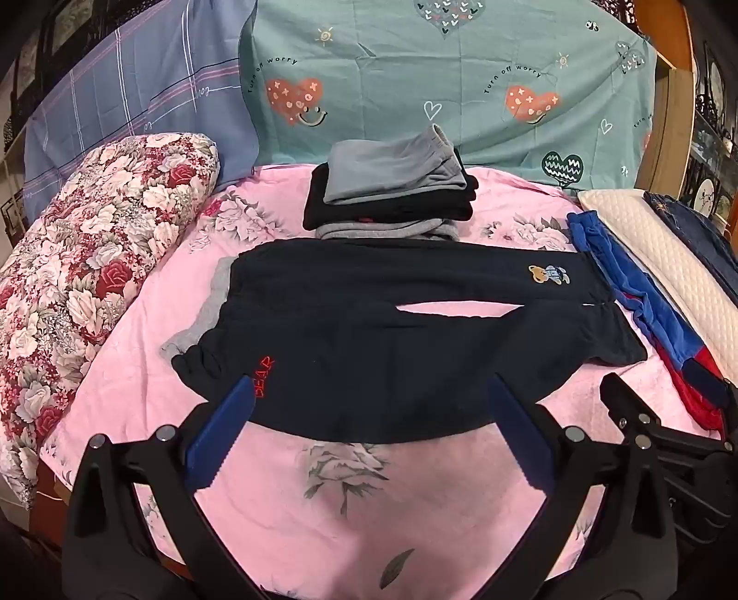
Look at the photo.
The z-distance from the camera to point (527, 286) is 38.3 cm.
The estimated depth of point (290, 355) from the camera is 29.6 cm.
The scene depth at point (395, 272) is 38.4 cm.
From the lens, point (363, 187) is about 39.7 cm away.
From the lens, point (364, 180) is about 40.3 cm away.
Measured from the camera, point (164, 95) is 48.1 cm away.
